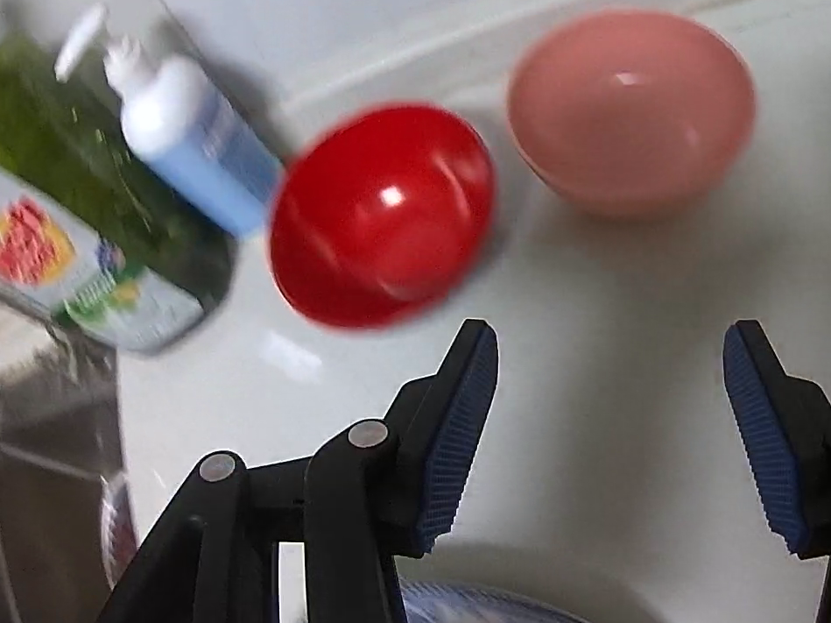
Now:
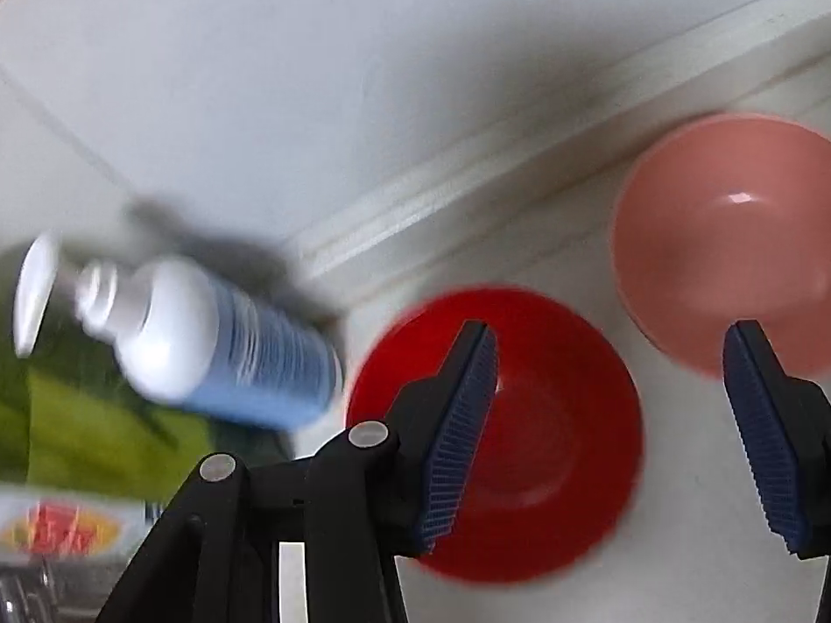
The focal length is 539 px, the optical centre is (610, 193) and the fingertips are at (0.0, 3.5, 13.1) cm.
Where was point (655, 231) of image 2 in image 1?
[550, 93]
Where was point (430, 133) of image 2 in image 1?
[394, 3]
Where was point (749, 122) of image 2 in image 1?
[638, 16]
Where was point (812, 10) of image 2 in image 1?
out of view
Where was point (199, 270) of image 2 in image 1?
[199, 70]
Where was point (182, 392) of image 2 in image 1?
[160, 149]
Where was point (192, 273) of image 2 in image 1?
[193, 72]
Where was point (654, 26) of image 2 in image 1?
out of view
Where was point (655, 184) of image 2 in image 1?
[552, 57]
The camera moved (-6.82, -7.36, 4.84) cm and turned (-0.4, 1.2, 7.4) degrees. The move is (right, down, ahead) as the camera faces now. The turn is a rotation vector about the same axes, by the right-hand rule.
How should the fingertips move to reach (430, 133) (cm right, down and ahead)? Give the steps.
Match in image 1: (394, 3)
Lens distortion: too large to triangulate
Depth by eye ≈ 25.0 cm
Right of the camera ≈ -8.7 cm
Down from the camera ≈ -2.9 cm
From the fingertips = (right, down, depth) − fingertips = (-8.7, -2.9, 25.0) − (0.0, 3.5, 13.1) = (-8.7, -6.4, 11.9) cm
Between the fingers? no
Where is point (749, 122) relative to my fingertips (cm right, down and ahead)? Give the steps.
Match in image 1: (638, 16)
Lens distortion: small
Corrected for the turn = (638, 16) rotated by (0.4, -1.2, -7.4) degrees = (603, 10)
Disparity in x = 603 − 749 = -146 px
Pixels from centre = 603 − 610 = -7 px
Depth = (focal length × move right − pixels from centre × move ahead) / disparity = (539 × (-6.82) − (-7) × 4.84) / (-146) = (-3675.98 − (-33.88)) / (-146) = -3642.1 / (-146) = 24.9 cm
Right of the camera ≈ 6.6 cm
Down from the camera ≈ -3.4 cm
From the fingertips = (right, down, depth) − fingertips = (6.6, -3.4, 24.9) − (0.0, 3.5, 13.1) = (6.6, -6.9, 11.8) cm
Between the fingers? no
